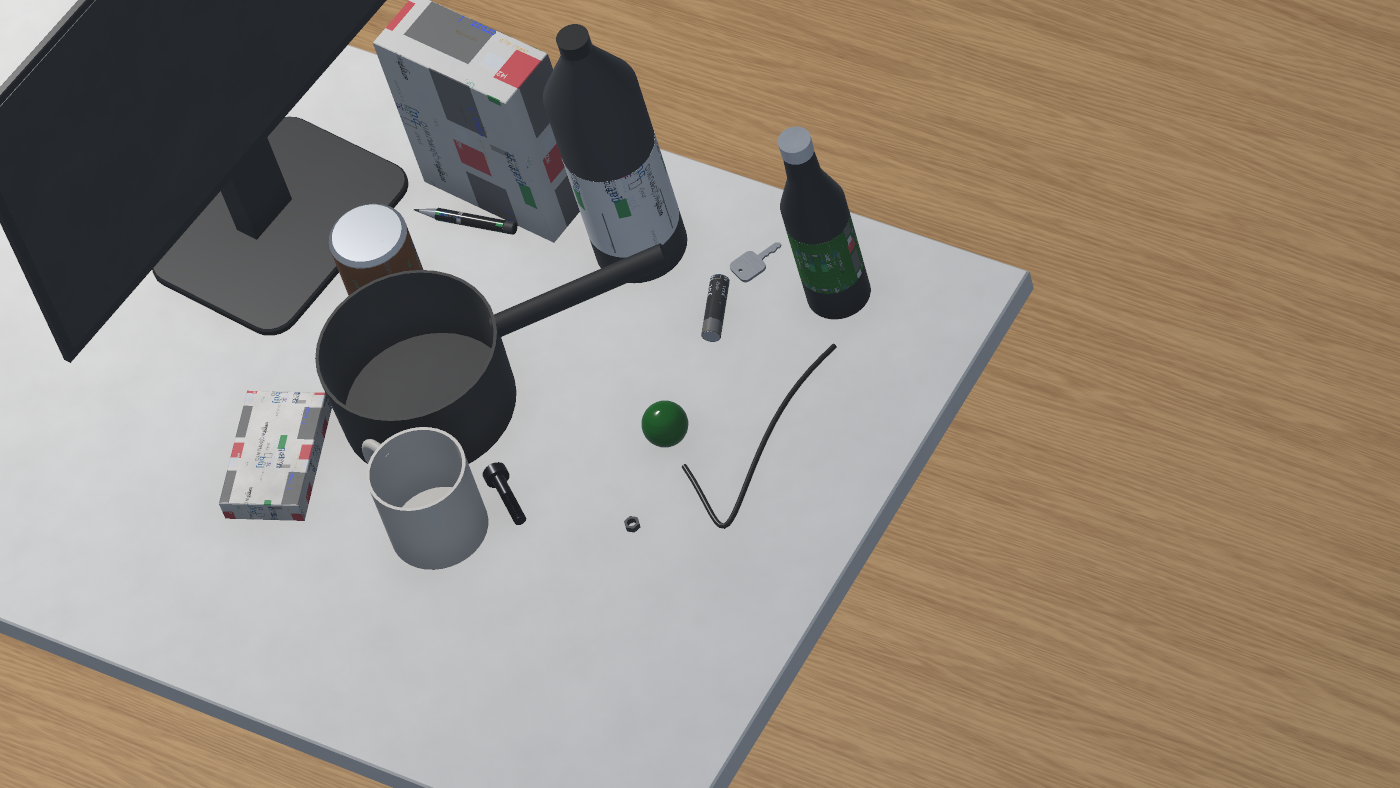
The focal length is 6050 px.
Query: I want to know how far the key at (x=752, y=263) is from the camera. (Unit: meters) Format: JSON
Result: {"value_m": 5.61}
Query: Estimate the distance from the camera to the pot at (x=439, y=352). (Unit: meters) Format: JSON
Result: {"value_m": 5.62}
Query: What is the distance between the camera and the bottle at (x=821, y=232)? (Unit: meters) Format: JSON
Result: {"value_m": 5.45}
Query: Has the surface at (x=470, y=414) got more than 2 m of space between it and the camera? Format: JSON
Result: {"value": true}
